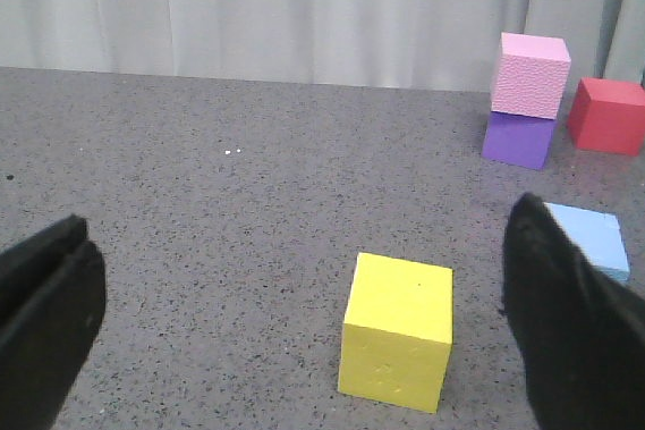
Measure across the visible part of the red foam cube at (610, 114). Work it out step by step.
Actual span ≈ 8.2 cm
Endpoints: (606, 152), (615, 79)
Span in pixels = √((615 − 606)² + (152 − 79)²) = 74 px
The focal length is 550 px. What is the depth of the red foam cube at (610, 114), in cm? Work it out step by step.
Distance from the camera = focal length × actual span ÷ span in pixels = 550 × 8.2 ÷ 74 = 60.9 cm
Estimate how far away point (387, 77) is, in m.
0.730
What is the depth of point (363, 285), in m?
0.335
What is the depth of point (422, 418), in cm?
33.0
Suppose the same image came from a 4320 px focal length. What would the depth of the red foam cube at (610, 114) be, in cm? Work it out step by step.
Distance from the camera = focal length × actual span ÷ span in pixels = 4320 × 8.2 ÷ 74 = 478.7 cm
